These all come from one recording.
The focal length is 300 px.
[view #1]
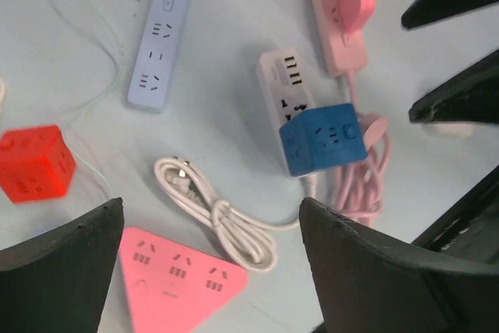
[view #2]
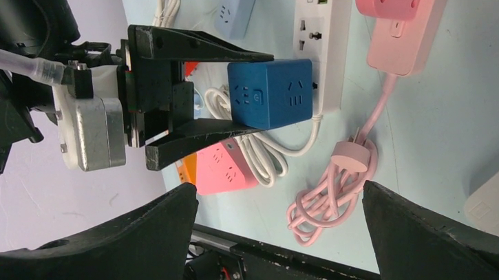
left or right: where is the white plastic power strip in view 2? Right.
